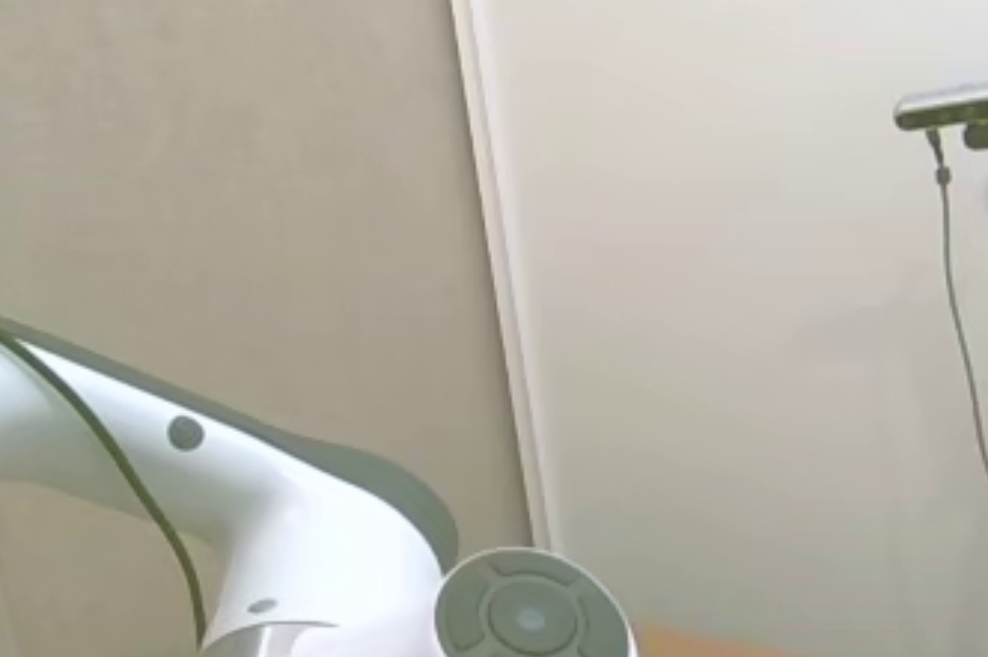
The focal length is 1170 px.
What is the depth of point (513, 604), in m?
0.41
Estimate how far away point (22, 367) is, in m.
0.42
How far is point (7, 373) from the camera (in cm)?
41.0
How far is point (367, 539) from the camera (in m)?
0.48
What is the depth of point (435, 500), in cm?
51.6
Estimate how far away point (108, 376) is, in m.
0.45
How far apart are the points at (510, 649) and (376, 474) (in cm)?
13.3
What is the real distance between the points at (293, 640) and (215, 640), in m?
0.04
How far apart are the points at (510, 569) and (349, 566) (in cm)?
7.7
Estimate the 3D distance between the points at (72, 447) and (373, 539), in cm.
11.9
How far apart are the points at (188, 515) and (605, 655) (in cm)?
19.5
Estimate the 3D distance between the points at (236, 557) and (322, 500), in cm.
4.4
